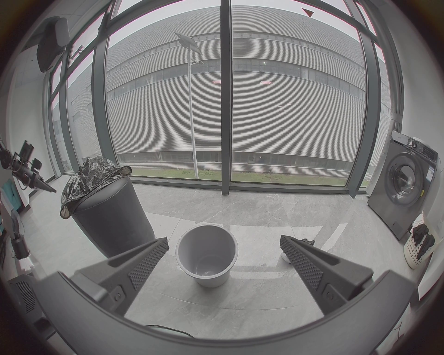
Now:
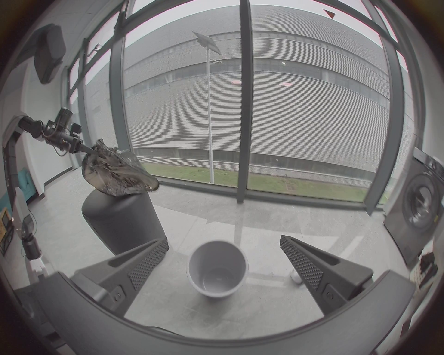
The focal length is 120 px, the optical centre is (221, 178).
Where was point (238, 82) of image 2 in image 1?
[219, 81]
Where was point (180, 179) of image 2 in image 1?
[165, 179]
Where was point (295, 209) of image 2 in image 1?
[279, 197]
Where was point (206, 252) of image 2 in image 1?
[196, 239]
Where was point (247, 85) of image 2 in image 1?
[226, 84]
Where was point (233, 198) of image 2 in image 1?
[219, 191]
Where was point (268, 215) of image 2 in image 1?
[254, 204]
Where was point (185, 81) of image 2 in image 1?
[167, 82]
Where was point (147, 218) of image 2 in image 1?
[135, 210]
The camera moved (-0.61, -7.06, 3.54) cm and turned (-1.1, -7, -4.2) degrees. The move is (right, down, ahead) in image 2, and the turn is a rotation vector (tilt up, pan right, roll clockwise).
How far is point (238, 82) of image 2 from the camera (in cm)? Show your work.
Same point in image 1: (219, 81)
Lens distortion: too large to triangulate
Depth by eye ≈ 73.7 cm
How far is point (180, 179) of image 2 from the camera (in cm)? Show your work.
Same point in image 1: (165, 179)
Lens distortion: small
Without the rotation = (165, 179) rotated by (1.1, 7, 4.2) degrees = (182, 173)
Shift in y = 173 - 179 = -6 px, too small to triangulate
Depth by eye ≈ 131.0 cm
